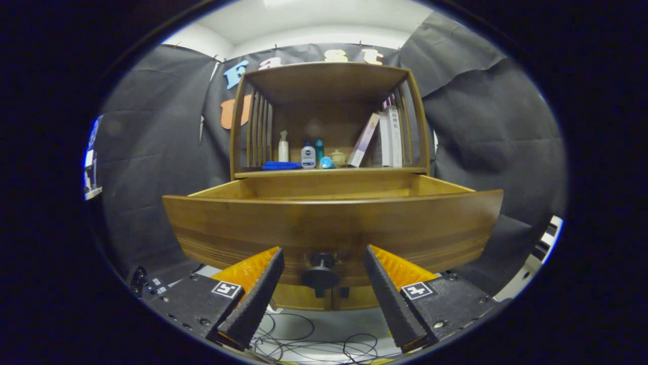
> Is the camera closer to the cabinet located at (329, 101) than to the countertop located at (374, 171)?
no
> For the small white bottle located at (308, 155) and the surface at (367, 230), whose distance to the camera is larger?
the small white bottle located at (308, 155)
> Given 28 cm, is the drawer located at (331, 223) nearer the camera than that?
yes
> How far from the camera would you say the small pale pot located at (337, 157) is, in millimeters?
659 mm
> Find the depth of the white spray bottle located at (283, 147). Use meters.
0.683 m
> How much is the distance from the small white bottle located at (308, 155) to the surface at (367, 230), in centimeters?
59.0 cm
